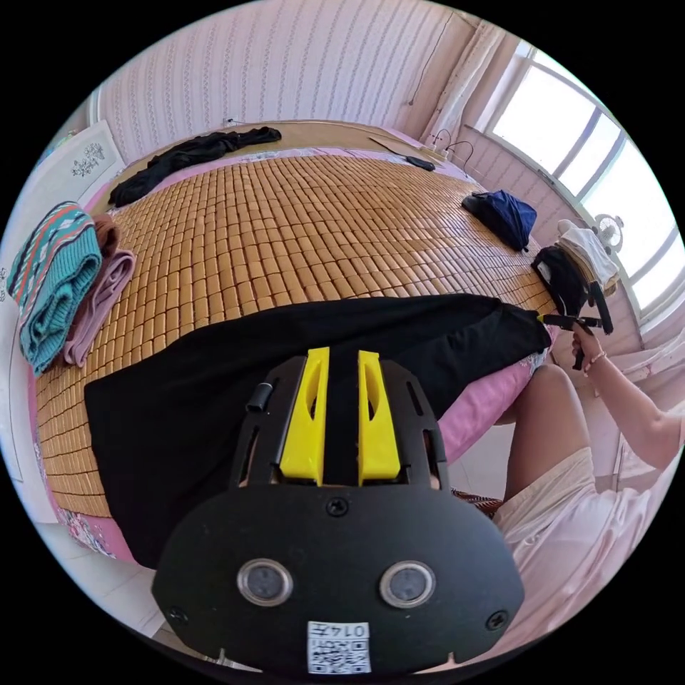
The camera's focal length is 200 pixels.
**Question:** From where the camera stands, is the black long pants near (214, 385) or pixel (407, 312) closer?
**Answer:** the black long pants near (214, 385)

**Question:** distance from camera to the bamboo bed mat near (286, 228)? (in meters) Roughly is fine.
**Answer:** 0.37 m

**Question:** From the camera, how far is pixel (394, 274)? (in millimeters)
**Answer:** 376 mm

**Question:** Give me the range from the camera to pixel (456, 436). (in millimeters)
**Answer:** 283 mm

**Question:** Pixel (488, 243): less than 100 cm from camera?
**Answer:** yes

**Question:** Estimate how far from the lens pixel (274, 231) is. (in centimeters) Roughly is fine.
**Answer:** 36 cm

